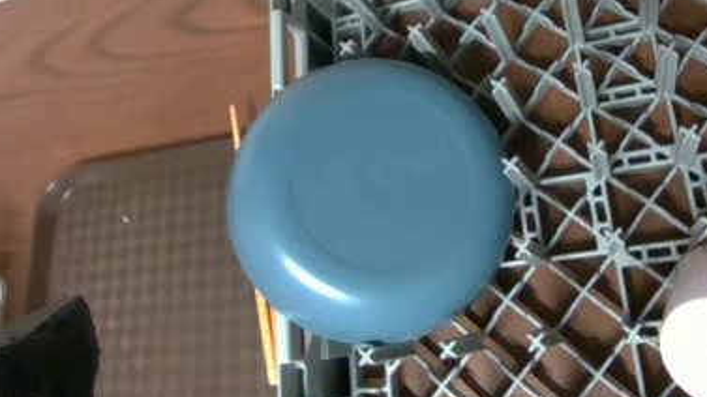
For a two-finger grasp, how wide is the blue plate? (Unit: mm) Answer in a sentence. Side to side, the width of the blue plate is about 183 millimeters.
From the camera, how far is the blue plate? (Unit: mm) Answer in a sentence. Measured from the camera, the blue plate is 379 millimeters away.
